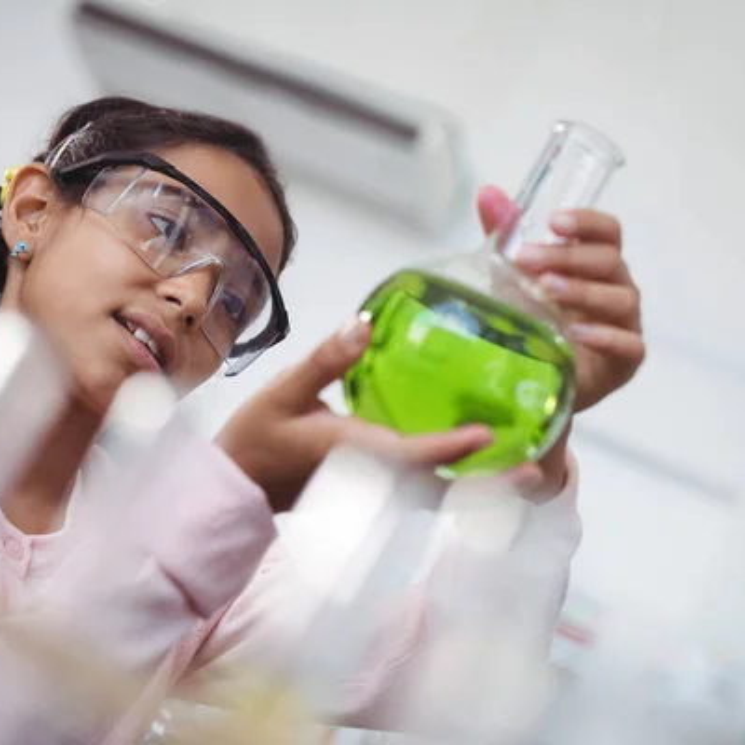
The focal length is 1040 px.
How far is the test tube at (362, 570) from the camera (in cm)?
35.5
